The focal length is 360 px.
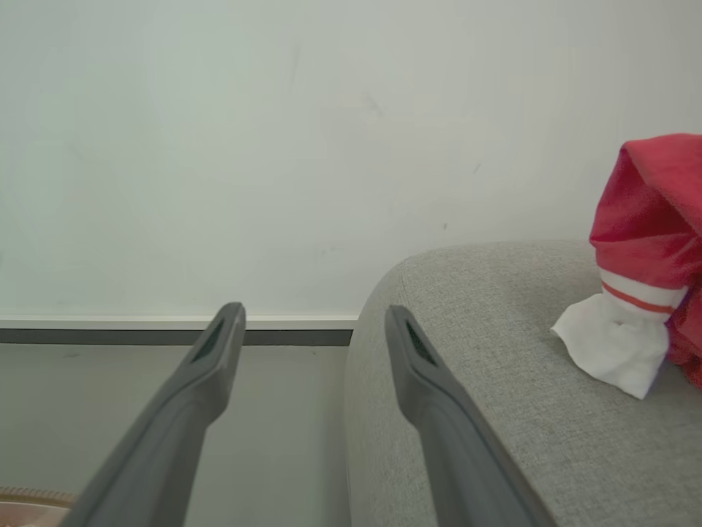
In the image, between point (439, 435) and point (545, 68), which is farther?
point (545, 68)

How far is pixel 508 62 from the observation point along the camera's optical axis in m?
0.493

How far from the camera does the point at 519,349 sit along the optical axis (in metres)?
0.219

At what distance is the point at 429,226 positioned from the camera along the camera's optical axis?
23.55 inches

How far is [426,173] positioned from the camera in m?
0.555

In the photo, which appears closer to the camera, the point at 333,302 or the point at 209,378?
the point at 209,378

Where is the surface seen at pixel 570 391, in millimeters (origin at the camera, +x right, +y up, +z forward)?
(114, -67, 189)

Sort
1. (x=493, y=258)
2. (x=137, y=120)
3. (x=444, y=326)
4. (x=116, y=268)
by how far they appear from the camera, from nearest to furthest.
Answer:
(x=444, y=326)
(x=493, y=258)
(x=137, y=120)
(x=116, y=268)

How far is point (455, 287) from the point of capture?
28.9cm

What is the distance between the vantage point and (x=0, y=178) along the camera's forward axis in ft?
1.602

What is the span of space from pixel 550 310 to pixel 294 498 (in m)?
0.402

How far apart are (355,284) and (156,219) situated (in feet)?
1.134

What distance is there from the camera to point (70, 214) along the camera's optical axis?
1.724ft

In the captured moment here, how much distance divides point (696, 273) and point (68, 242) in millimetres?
733

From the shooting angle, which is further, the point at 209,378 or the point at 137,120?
the point at 137,120

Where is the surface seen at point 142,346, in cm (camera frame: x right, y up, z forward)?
(-41.3, -16.2, 65.4)

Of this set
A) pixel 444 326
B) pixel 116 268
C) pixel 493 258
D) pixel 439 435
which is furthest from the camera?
pixel 116 268

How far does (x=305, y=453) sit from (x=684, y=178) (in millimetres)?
513

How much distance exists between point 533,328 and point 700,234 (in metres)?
0.099

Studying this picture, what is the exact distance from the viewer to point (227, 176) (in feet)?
1.725

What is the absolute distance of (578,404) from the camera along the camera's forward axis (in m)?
0.182

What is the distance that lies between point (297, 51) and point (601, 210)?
401 millimetres

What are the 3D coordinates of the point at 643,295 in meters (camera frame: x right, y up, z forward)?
(0.142, -0.016, 0.182)
